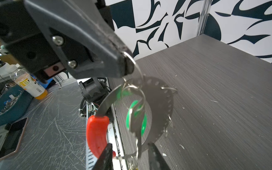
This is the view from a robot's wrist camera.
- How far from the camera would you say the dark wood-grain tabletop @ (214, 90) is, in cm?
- 44.2 centimetres
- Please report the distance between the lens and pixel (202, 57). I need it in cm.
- 59.9 centimetres
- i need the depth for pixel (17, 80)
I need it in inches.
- 19.1 inches
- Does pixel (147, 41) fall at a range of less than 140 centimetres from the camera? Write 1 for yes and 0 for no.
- 1
